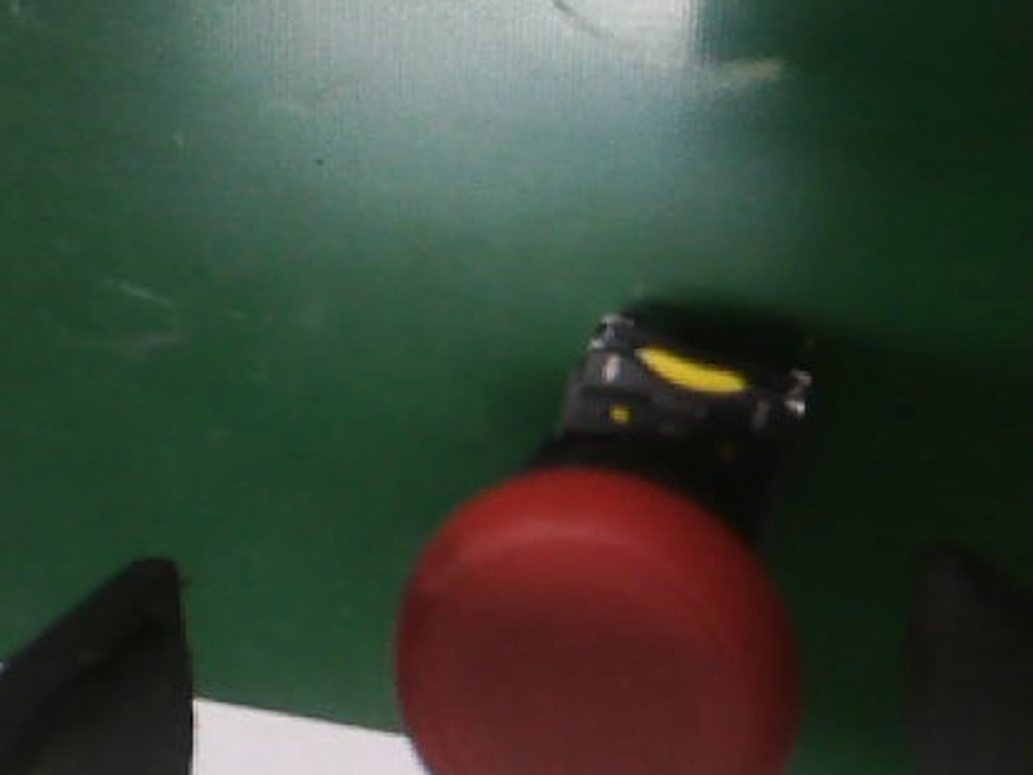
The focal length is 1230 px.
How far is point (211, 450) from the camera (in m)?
0.203
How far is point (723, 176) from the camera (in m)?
0.176
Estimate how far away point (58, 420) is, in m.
0.209
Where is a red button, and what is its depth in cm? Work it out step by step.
Location: (600, 660)
Endpoints: (397, 670), (798, 670)
Size in the image = 798 - 397 = 401 px
True size ~ 4.3 cm
Distance = focal length * true size / size in the image = 1230 * 4.3 / 401 = 13.2 cm
